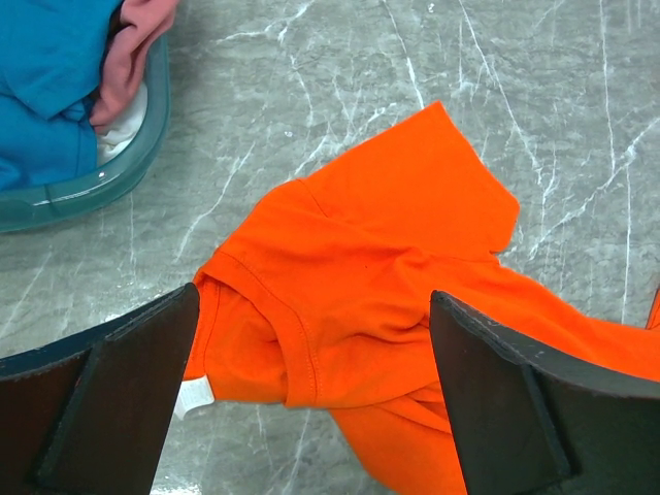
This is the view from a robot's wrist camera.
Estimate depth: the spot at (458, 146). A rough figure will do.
42 centimetres
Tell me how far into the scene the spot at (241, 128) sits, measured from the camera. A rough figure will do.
38 centimetres
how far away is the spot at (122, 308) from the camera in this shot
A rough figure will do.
31 centimetres
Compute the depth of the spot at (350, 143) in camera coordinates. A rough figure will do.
40 centimetres
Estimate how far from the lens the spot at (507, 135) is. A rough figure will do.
44 centimetres
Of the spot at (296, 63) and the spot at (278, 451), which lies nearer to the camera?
the spot at (278, 451)
